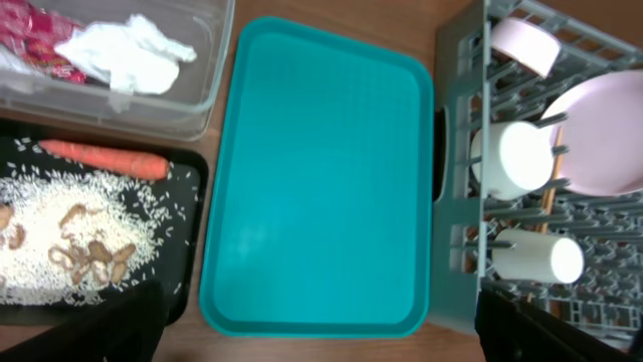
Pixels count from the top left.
Prompt: Looking at the small white cup near (546, 259), how wide is it in centimeters?
Response: About 6.2 centimetres.

Prompt: what is distance of the small white cup near (546, 259) to the camera
Report lengths in centimeters.
Response: About 40.7 centimetres.

